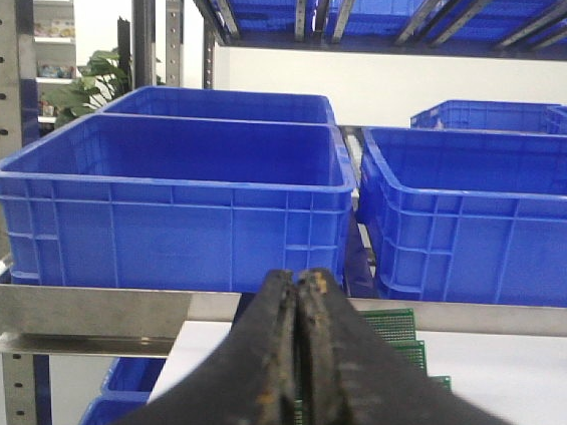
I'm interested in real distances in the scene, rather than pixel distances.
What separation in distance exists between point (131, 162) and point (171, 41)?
0.875 metres

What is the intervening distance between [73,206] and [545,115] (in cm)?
104.3

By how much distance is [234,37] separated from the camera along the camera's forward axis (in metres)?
2.193

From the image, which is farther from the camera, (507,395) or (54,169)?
(54,169)

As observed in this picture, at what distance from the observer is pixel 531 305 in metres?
0.620

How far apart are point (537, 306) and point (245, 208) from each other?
0.382 metres

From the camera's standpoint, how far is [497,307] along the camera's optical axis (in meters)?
0.611

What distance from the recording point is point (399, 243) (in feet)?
1.942

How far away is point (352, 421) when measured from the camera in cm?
6.3

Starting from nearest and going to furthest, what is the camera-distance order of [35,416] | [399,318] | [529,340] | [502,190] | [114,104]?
[399,318] < [529,340] < [35,416] < [502,190] < [114,104]

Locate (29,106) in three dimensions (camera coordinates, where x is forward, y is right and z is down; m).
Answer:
(0.686, -0.349, -0.146)

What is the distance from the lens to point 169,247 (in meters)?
0.597

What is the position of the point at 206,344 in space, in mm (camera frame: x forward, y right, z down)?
(568, -87, 149)

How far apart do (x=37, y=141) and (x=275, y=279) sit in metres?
0.639

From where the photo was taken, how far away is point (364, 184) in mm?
789

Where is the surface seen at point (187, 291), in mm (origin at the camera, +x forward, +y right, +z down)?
(615, -118, 97)

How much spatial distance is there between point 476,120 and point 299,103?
0.978m

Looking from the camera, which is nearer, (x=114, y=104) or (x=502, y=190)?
(x=502, y=190)

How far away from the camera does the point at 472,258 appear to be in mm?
596

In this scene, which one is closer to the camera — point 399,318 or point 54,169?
point 399,318

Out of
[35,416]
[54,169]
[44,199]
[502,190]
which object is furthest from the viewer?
[502,190]

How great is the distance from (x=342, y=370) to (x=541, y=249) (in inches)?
23.42

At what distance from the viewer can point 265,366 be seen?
7.8 cm
